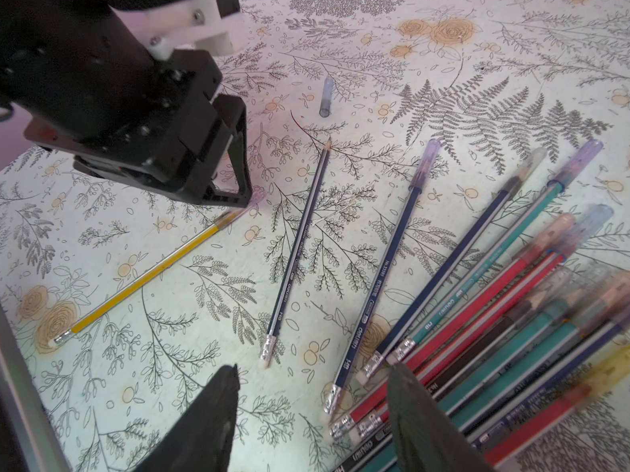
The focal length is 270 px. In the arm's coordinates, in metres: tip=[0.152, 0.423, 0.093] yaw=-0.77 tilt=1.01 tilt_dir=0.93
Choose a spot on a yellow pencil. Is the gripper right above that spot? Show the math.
Yellow pencil: pixel (223, 221)
Going straight down, the gripper lands at: (337, 390)
Offset right in the picture ≈ -0.094 m
Offset up in the picture ≈ 0.120 m
Picture right, in the arm's axes = (cos(yaw), sin(yaw)) = (cos(-0.77), sin(-0.77)) = (0.718, -0.696)
Picture up, in the arm's axes = (-sin(yaw), cos(yaw)) = (0.696, 0.718)
Move = offset right × picture right + offset up × picture up = -0.094 × (0.718, -0.696) + 0.120 × (0.696, 0.718) = (0.016, 0.152) m
Goal = tip + move = (0.152, 0.423) + (0.016, 0.152) = (0.168, 0.575) m
Distance to move = √(0.016² + 0.152²) = 0.153 m
Lined up (within 0.02 m)? 0.153 ≥ 0.02, so no
